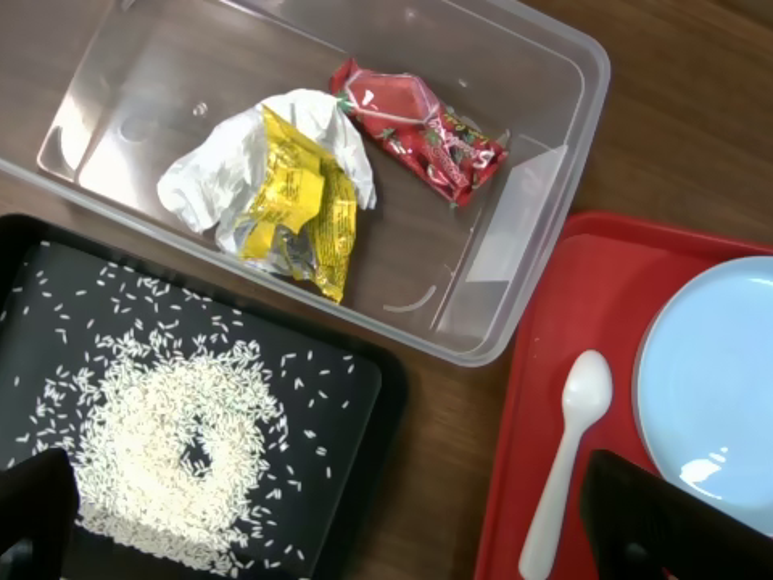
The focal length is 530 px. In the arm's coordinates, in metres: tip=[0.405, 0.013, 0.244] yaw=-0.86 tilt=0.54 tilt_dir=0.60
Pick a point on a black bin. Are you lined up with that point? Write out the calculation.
Black bin: pixel (348, 387)
Spot straight below the gripper: (306, 371)
Error right in the image ≈ 0.028 m
Error up in the image ≈ -0.011 m
Image right, in the arm's axes = (cos(yaw), sin(yaw)) = (cos(-0.86), sin(-0.86)) = (0.652, -0.758)
Image up, in the arm's axes = (-sin(yaw), cos(yaw)) = (0.758, 0.652)
Move = error right × image right + error up × image up = 0.028 × (0.652, -0.758) + (-0.011) × (0.758, 0.652) = (0.010, -0.028) m
New position = tip + move = (0.405, 0.013) + (0.010, -0.028) = (0.415, -0.015) m
Distance to move = √(0.010² + (-0.028)²) = 0.030 m
Lined up (within 0.02 m)? 0.030 ≥ 0.02, so no
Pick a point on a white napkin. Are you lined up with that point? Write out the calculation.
White napkin: pixel (203, 178)
Spot straight below the gripper: (306, 371)
Error right in the image ≈ -0.064 m
Error up in the image ≈ 0.119 m
Image right, in the arm's axes = (cos(yaw), sin(yaw)) = (cos(-0.86), sin(-0.86)) = (0.652, -0.758)
Image up, in the arm's axes = (-sin(yaw), cos(yaw)) = (0.758, 0.652)
Move = error right × image right + error up × image up = -0.064 × (0.652, -0.758) + 0.119 × (0.758, 0.652) = (0.048, 0.126) m
New position = tip + move = (0.405, 0.013) + (0.048, 0.126) = (0.453, 0.139) m
Distance to move = √(0.048² + 0.126²) = 0.135 m
Lined up (within 0.02 m)? 0.135 ≥ 0.02, so no
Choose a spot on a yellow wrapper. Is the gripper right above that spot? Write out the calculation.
Yellow wrapper: pixel (305, 203)
Spot straight below the gripper: (306, 371)
Error right in the image ≈ -0.002 m
Error up in the image ≈ 0.100 m
Image right, in the arm's axes = (cos(yaw), sin(yaw)) = (cos(-0.86), sin(-0.86)) = (0.652, -0.758)
Image up, in the arm's axes = (-sin(yaw), cos(yaw)) = (0.758, 0.652)
Move = error right × image right + error up × image up = -0.002 × (0.652, -0.758) + 0.100 × (0.758, 0.652) = (0.074, 0.067) m
New position = tip + move = (0.405, 0.013) + (0.074, 0.067) = (0.479, 0.080) m
Distance to move = √(0.074² + 0.067²) = 0.100 m
Lined up (within 0.02 m)? 0.100 ≥ 0.02, so no
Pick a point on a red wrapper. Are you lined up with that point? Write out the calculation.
Red wrapper: pixel (421, 131)
Spot straight below the gripper: (306, 371)
Error right in the image ≈ 0.072 m
Error up in the image ≈ 0.154 m
Image right, in the arm's axes = (cos(yaw), sin(yaw)) = (cos(-0.86), sin(-0.86)) = (0.652, -0.758)
Image up, in the arm's axes = (-sin(yaw), cos(yaw)) = (0.758, 0.652)
Move = error right × image right + error up × image up = 0.072 × (0.652, -0.758) + 0.154 × (0.758, 0.652) = (0.164, 0.046) m
New position = tip + move = (0.405, 0.013) + (0.164, 0.046) = (0.569, 0.059) m
Distance to move = √(0.164² + 0.046²) = 0.170 m
Lined up (within 0.02 m)? 0.170 ≥ 0.02, so no
